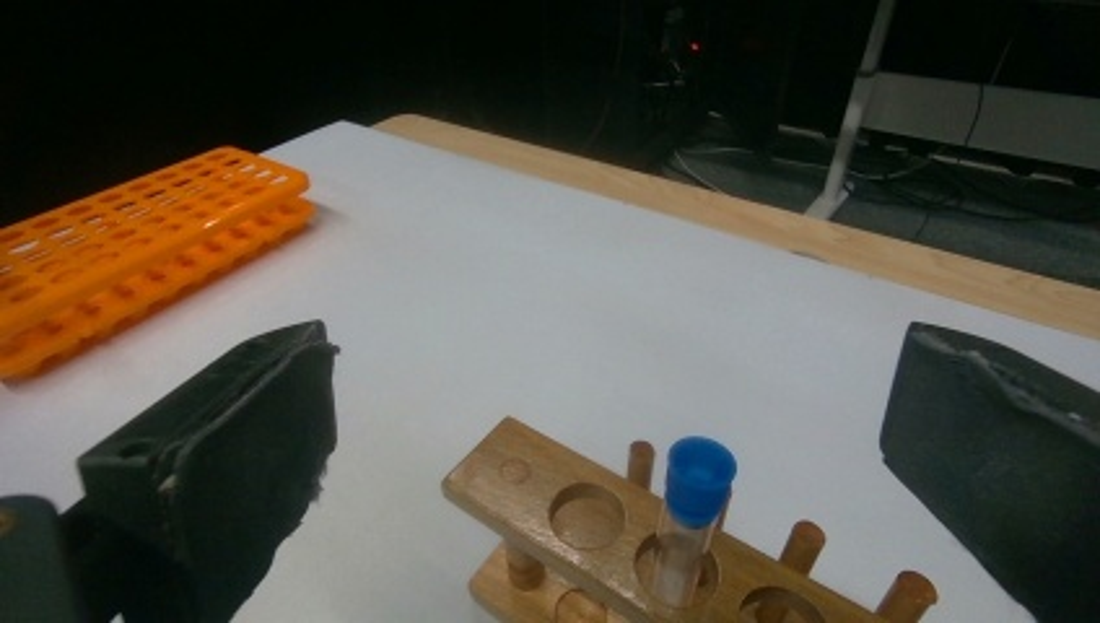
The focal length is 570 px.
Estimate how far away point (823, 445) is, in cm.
28.9
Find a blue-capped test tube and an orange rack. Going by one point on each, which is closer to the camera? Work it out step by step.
Blue-capped test tube: at (701, 473), depth ~ 13.5 cm
Orange rack: at (107, 255), depth ~ 37.7 cm
Comparison: 13.5 < 37.7
Answer: blue-capped test tube
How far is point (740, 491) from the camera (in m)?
0.270
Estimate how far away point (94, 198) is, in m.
0.440
